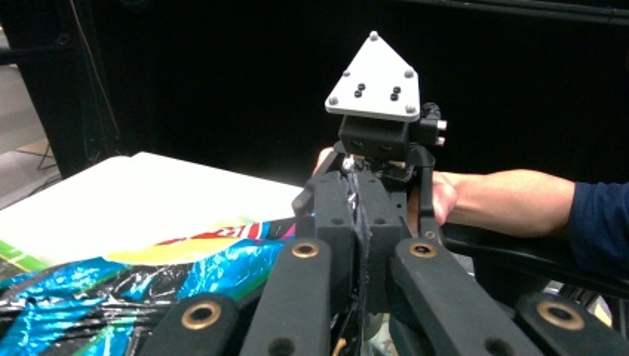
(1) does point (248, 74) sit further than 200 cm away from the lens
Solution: nope
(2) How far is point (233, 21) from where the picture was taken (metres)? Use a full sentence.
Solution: From where the picture was taken, point (233, 21) is about 1.183 m away.
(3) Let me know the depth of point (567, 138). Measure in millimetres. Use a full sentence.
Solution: In camera coordinates, point (567, 138) has a depth of 1067 mm.
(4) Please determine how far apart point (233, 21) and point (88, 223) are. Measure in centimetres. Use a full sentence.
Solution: Between point (233, 21) and point (88, 223), the distance is 97.7 cm.
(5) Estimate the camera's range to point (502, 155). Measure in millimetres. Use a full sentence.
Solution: Along the camera's viewing axis, point (502, 155) is 1147 mm out.
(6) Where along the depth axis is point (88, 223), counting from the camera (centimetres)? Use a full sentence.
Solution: Relative to the camera, point (88, 223) sits at a depth of 44.7 cm.
